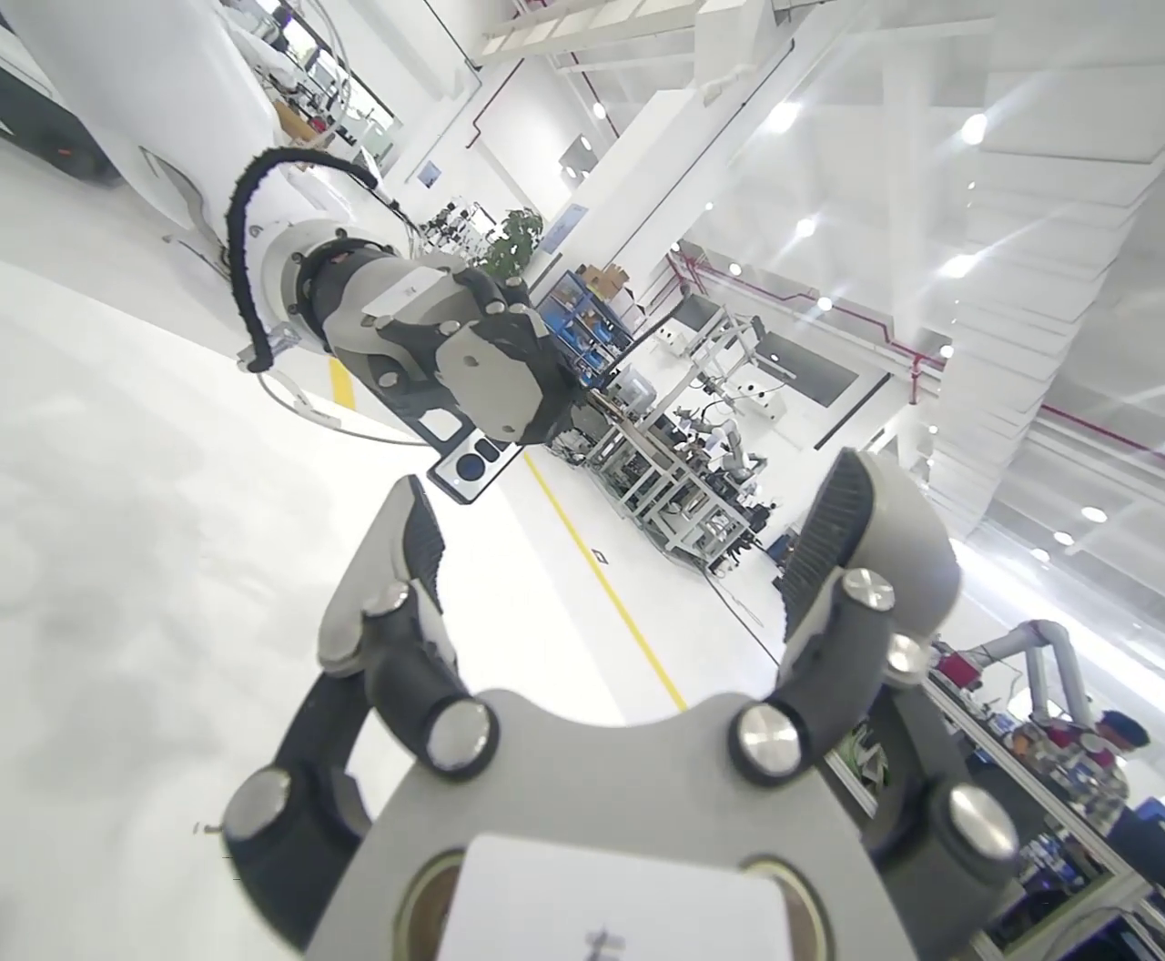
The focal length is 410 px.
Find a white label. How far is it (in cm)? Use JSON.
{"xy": [528, 899], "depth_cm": 4.1}
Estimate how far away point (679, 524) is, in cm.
432.3
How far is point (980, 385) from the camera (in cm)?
521.0
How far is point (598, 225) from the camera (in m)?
4.818
